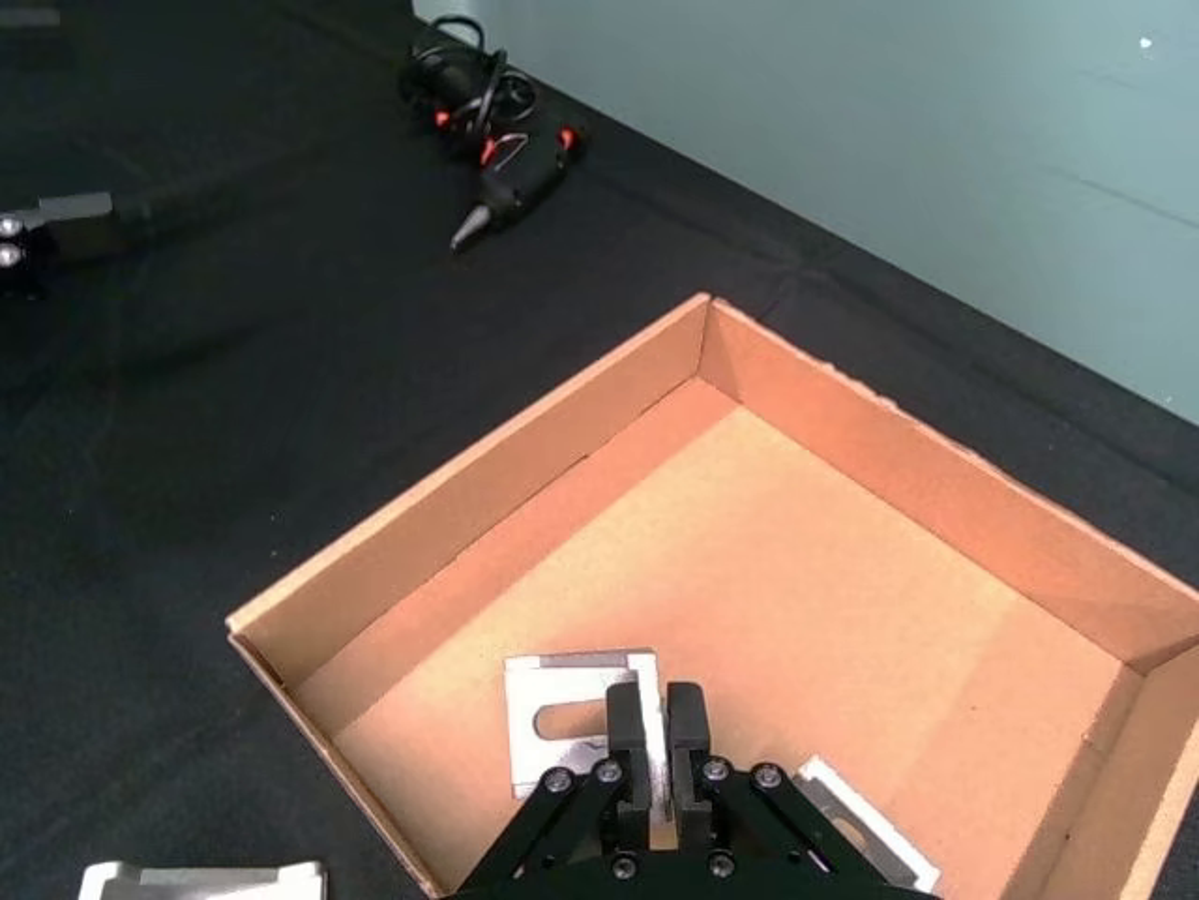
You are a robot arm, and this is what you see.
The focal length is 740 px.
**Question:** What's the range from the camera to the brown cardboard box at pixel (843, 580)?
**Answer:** 0.252 m

